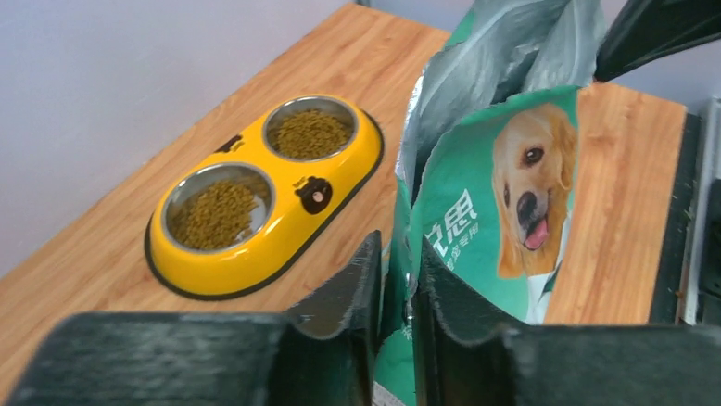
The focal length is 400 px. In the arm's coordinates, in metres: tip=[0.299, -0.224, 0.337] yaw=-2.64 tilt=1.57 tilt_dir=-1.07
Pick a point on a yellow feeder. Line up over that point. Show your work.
Yellow feeder: pixel (250, 264)
Where the gripper would land: below the image
Error right in the image ~ -0.181 m
Error up in the image ~ 0.151 m
Image right, in the arm's axes = (cos(yaw), sin(yaw)) = (cos(-2.64), sin(-2.64)) = (-0.877, -0.481)
Image up, in the arm's axes = (-sin(yaw), cos(yaw)) = (0.481, -0.877)
Move = error right * image right + error up * image up = -0.181 * (-0.877, -0.481) + 0.151 * (0.481, -0.877) = (0.231, -0.045) m
Target = tip + move = (0.299, -0.224) + (0.231, -0.045) = (0.530, -0.269) m
Length of the move = sqrt(0.231**2 + (-0.045)**2) = 0.235 m
Lined up before the move (within 0.02 m)? 0.235 >= 0.02, so no
